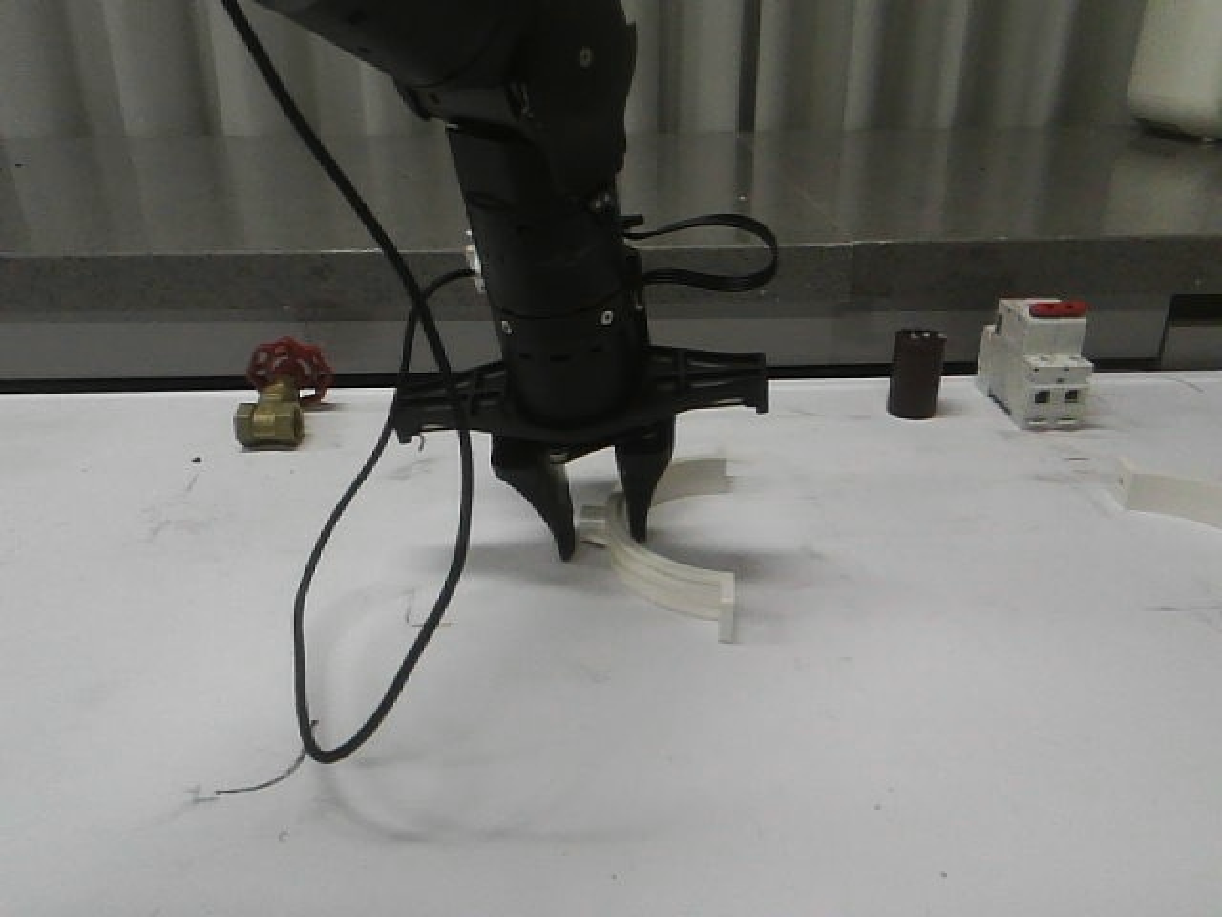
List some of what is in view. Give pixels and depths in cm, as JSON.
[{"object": "brass valve red handwheel", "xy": [293, 373], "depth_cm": 59.9}, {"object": "dark brown cylindrical capacitor", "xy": [919, 354], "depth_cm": 57.4}, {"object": "white container on counter", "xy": [1175, 83], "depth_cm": 101.5}]
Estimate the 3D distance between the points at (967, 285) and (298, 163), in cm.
94.2
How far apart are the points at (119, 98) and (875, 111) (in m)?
1.005
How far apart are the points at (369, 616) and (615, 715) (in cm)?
12.6
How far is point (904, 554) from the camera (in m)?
0.451
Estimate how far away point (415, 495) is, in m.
0.514
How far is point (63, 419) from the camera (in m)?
0.616
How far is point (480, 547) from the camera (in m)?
0.462
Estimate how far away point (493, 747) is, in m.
0.334
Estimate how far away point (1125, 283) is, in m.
0.627
